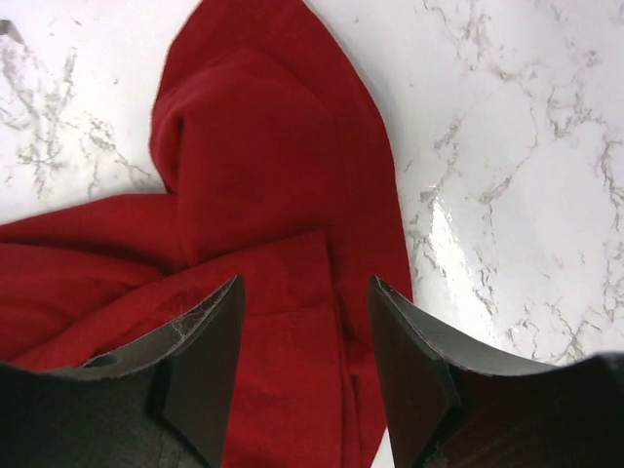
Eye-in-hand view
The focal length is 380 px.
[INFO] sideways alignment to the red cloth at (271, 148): Left by 1.5 cm
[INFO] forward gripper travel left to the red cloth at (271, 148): 5.7 cm
